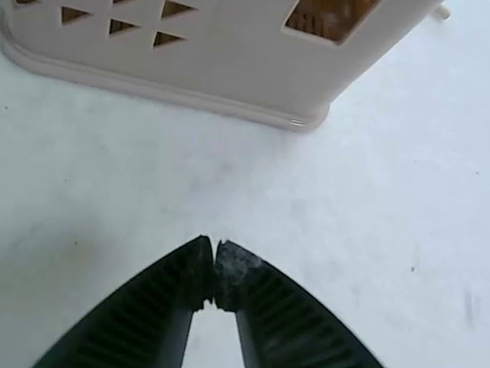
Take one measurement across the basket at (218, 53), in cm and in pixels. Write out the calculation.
Physical span: about 15.1 cm
Edge pixels: (1, 47), (391, 47)
Span in pixels = 391 - 1 = 390 px
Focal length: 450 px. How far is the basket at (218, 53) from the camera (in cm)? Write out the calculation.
Depth = focal length * physical span / span in pixels = 450 * 15.1 / 390 = 17.4 cm
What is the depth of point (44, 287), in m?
0.159
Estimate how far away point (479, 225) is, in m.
0.240
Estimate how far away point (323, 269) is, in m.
0.199
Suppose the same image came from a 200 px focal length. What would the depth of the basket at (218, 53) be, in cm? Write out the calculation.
Depth = focal length * physical span / span in pixels = 200 * 15.1 / 390 = 7.7 cm
